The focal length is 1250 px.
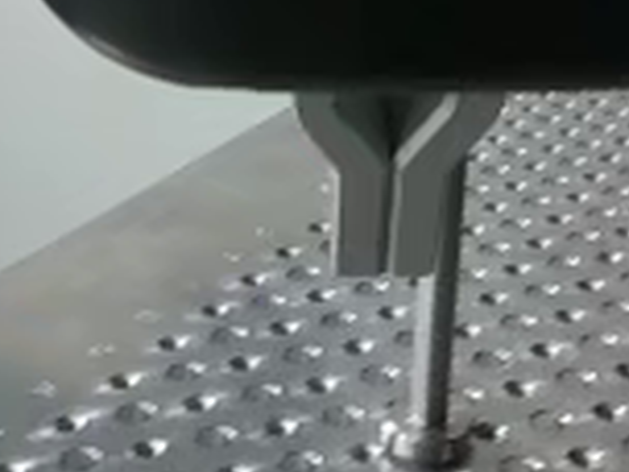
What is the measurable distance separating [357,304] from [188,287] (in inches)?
1.78

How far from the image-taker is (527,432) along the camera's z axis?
0.27m

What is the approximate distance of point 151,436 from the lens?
0.27 meters

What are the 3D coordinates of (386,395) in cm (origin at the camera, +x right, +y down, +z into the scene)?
(1.6, 3.6, 28.4)

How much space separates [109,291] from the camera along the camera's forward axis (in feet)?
1.08

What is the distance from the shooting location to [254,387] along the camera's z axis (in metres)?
0.29

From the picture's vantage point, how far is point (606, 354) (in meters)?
0.30

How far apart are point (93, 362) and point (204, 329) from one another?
30 millimetres

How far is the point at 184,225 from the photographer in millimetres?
370

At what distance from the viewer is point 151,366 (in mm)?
294

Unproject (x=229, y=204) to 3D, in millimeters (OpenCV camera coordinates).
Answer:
(-26, -10, 386)

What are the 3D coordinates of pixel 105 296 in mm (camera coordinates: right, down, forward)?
(-54, 16, 327)

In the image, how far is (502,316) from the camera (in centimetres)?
32.0

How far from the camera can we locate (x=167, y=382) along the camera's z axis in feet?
0.94

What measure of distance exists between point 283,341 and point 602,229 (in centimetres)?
11.7
